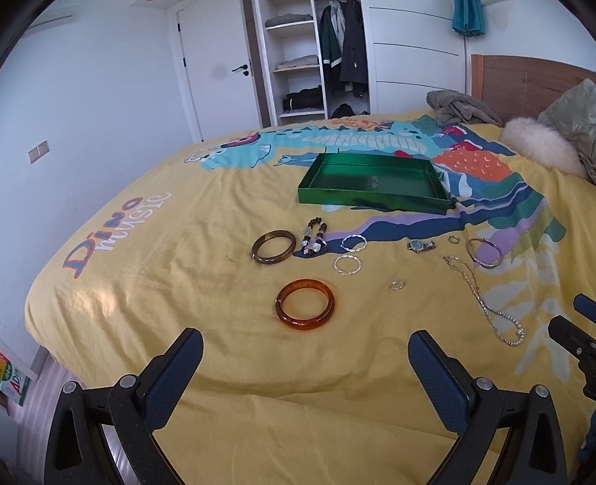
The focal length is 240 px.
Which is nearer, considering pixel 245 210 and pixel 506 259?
pixel 506 259

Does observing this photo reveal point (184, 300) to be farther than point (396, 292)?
Yes

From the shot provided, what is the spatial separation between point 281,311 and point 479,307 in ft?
0.87

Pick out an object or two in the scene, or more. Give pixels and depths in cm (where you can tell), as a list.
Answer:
- brown bangle (274, 247)
- beaded bracelet (314, 239)
- open wardrobe (296, 58)
- green tray (373, 195): 43.6 cm
- yellow bedspread (206, 305): 31.7 cm
- wooden headboard (532, 83)

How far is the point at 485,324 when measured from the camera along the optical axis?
0.733 feet

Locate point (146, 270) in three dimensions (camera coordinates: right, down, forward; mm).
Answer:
(-280, 47, 380)

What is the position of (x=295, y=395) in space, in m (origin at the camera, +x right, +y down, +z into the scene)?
(-0.004, 0.157, 0.213)

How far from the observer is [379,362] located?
22.6 cm

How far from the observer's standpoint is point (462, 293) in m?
0.27

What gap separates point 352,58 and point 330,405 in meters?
1.85

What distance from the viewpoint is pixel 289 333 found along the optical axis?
0.27m

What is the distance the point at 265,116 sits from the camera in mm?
2043

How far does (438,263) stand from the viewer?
12.48 inches

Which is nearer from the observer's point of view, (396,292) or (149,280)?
(396,292)

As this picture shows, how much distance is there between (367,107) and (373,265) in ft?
5.91

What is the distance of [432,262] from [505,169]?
418 millimetres

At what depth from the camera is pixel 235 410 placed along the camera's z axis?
193 mm

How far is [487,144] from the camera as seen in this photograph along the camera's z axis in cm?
54.5
